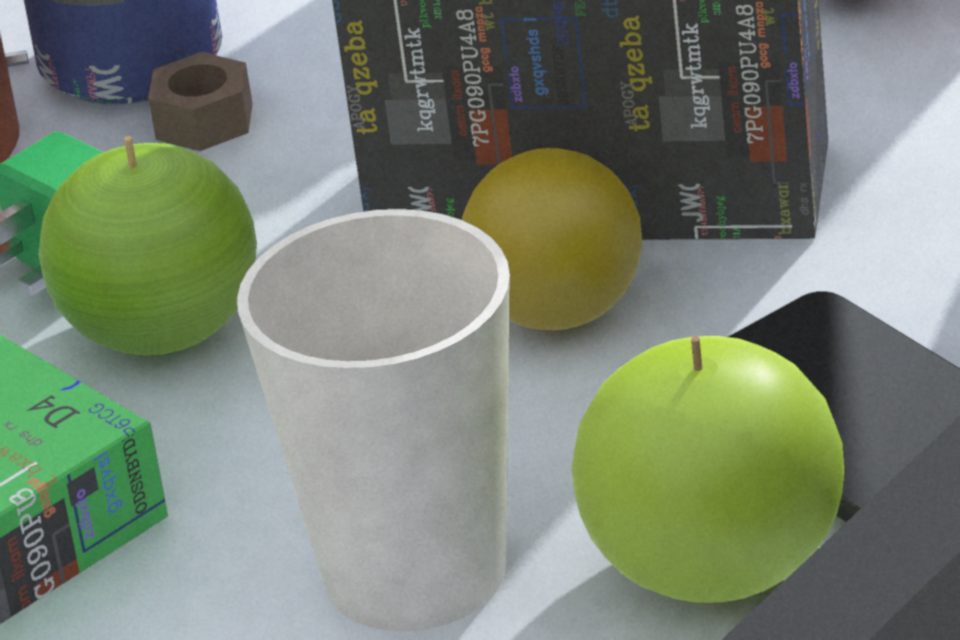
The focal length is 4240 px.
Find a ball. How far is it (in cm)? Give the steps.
Position in the image: (559, 235)
Opposite edges: (521, 154), (598, 316)
Size in pixels = sqrt((598 - 521)**2 + (316 - 154)**2) = 179 px
Actual size ~ 5.6 cm
Distance from the camera = focal length * actual size / size in pixels = 4240 * 5.6 / 179 = 132.6 cm
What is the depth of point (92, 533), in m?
1.25
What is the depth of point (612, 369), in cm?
131.1
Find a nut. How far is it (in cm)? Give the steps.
Position in the image: (200, 101)
Opposite edges: (150, 109), (250, 93)
Size in pixels = sqrt((250 - 150)**2 + (109 - 93)**2) = 101 px
Actual size ~ 3.4 cm
Distance from the camera = focal length * actual size / size in pixels = 4240 * 3.4 / 101 = 142.7 cm
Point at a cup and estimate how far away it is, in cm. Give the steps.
Position in the image: (394, 423)
Opposite edges: (373, 211), (373, 627)
Size in pixels = 627 - 211 = 416 px
Actual size ~ 12.0 cm
Distance from the camera = focal length * actual size / size in pixels = 4240 * 12.0 / 416 = 122.3 cm
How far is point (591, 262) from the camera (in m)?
1.30
